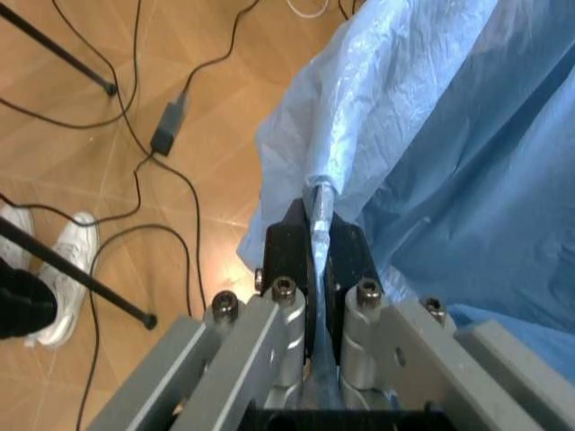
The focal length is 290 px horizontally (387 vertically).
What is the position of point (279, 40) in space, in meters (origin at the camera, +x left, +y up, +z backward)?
(0.026, 0.475, -1.063)

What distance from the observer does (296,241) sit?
103mm

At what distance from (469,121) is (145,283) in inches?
33.17

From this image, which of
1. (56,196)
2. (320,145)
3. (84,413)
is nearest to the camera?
(320,145)

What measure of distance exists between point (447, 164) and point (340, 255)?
15.0 cm

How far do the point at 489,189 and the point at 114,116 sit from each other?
1036 millimetres

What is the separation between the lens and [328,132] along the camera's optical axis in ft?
0.361

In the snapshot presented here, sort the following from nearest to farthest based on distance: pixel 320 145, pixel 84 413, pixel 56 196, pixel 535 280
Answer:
pixel 320 145, pixel 535 280, pixel 84 413, pixel 56 196

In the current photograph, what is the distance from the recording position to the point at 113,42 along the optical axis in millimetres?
998

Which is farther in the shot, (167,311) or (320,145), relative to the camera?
(167,311)

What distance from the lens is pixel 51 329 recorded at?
72.3 centimetres

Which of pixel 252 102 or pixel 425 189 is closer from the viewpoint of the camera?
pixel 425 189

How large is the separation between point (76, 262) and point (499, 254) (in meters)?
0.915

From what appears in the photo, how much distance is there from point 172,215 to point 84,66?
0.392 meters

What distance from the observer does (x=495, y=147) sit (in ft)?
0.622

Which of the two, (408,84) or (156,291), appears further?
(156,291)

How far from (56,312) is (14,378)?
0.202 meters

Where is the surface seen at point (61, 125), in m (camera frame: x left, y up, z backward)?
(0.713, 0.210, -0.912)

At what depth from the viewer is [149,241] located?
2.792 ft

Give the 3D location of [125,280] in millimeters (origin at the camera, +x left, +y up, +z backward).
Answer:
(458, -141, -819)

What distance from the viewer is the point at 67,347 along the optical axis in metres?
0.769

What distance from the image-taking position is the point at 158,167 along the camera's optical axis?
35.75 inches

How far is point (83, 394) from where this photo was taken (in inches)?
29.40
